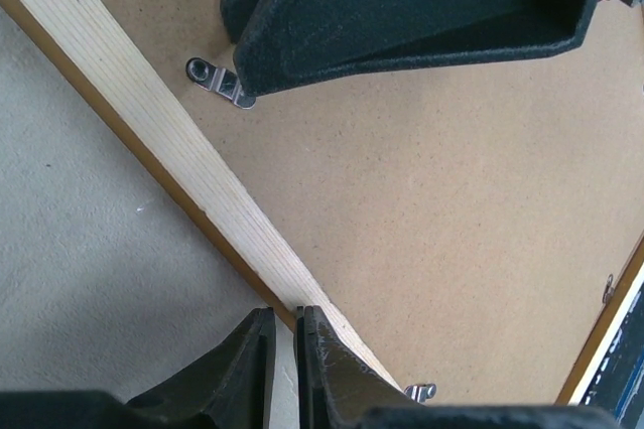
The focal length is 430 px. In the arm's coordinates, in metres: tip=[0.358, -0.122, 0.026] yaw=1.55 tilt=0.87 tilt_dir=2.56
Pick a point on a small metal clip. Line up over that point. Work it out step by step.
Small metal clip: pixel (213, 78)
Where the gripper would land: (282, 314)
Gap right in the picture ≈ -0.024 m
Gap up in the picture ≈ 0.076 m
Picture right, in the arm's axes = (cos(yaw), sin(yaw)) = (cos(1.55), sin(1.55)) = (0.021, 1.000)
Picture up, in the arm's axes = (-sin(yaw), cos(yaw)) = (-1.000, 0.021)
Move = gap right × picture right + gap up × picture up = -0.024 × (0.021, 1.000) + 0.076 × (-1.000, 0.021) = (-0.077, -0.022) m
Goal = tip + move = (0.358, -0.122) + (-0.077, -0.022) = (0.281, -0.144) m
Distance to move = √((-0.077)² + (-0.022)²) = 0.080 m
Lined up before the move (within 0.02 m)? 0.080 ≥ 0.02, so no
